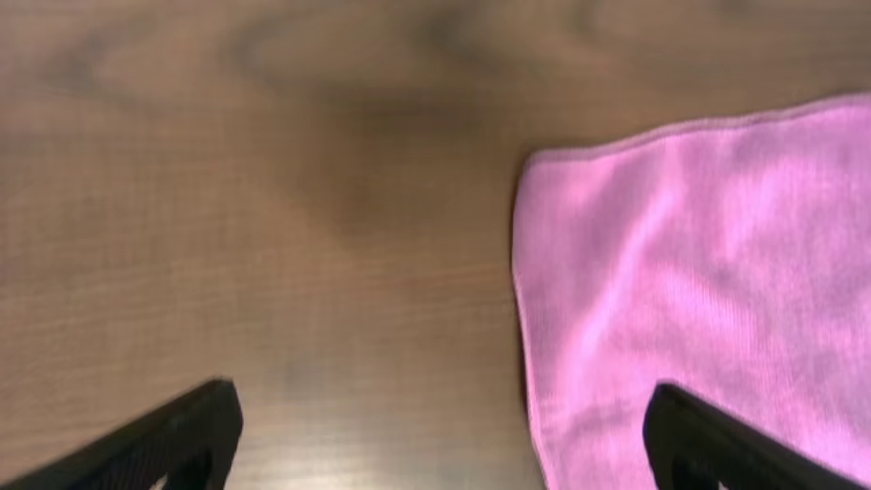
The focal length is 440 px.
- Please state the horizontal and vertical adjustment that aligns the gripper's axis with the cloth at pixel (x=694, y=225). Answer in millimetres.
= right by 151 / down by 31
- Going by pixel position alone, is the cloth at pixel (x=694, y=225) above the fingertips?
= yes
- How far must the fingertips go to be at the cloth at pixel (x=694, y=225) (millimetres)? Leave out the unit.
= 228
